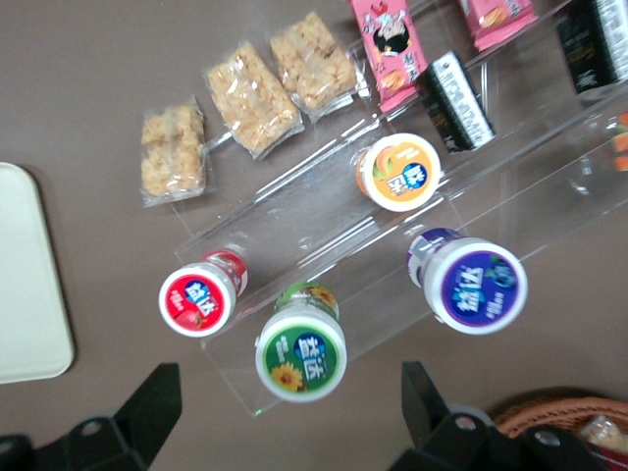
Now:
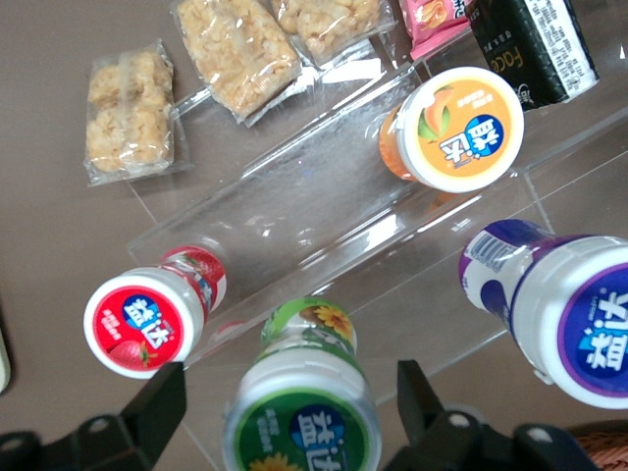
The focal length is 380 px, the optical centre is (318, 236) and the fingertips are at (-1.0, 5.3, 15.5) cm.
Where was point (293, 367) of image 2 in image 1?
[296, 314]
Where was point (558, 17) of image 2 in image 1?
[465, 96]
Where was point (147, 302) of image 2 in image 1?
[201, 285]
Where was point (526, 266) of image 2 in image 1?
[431, 254]
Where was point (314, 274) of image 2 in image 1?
[310, 268]
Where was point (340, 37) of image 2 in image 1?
[327, 97]
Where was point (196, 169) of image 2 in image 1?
[221, 192]
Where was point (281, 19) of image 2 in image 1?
[284, 82]
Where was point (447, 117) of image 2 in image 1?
[391, 164]
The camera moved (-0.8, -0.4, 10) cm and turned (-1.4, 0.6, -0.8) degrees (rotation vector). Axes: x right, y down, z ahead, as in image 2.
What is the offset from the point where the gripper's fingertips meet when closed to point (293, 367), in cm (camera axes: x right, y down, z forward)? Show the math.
In image 1: (296, 314)
Lens distortion: small
Corrected for the turn = (296, 314) rotated by (1.4, -0.6, 0.8) degrees = (291, 304)
Shift in y = 304 - 367 = -63 px
Pixels from centre = 304 - 236 = 68 px
Depth = (focal length × move down - pixels from centre × move ahead) / shift = (380 × (-0.4) - 68 × 10) / (-63) = (-152 - 680) / (-63) = -832 / (-63) = 13.2 cm
Right of the camera = (x - centre x) × depth / focal length = (293 - 318) × 13.2 / 380 = -0.9 cm
Down from the camera = (y - centre y) × depth / focal length = (367 - 236) × 13.2 / 380 = 4.6 cm
Offset = (right, down, depth) - fingertips = (-0.9, 4.6, 13.2) - (-1.0, 5.3, 15.5) = (0.1, -0.7, -2.3) cm
Is that point where the fingertips would close? maybe
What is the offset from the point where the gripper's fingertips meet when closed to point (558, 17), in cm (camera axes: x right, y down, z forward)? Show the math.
In image 1: (465, 96)
Lens distortion: small
Corrected for the turn = (465, 96) rotated by (1.4, -0.6, 0.8) degrees = (464, 88)
Shift in x = 464 - 558 = -94 px
Pixels from centre = 464 - 318 = 146 px
Depth = (focal length × move right - pixels from centre × move ahead) / shift = (380 × (-0.8) - 146 × 10) / (-94) = (-304 - 1460) / (-94) = -1764 / (-94) = 18.8 cm
Right of the camera ≈ 12.1 cm
Down from the camera ≈ -11.0 cm
Offset = (right, down, depth) - fingertips = (12.1, -11.0, 18.8) - (-1.0, 5.3, 15.5) = (13.1, -16.3, 3.3) cm
Is that point where the fingertips would close? no
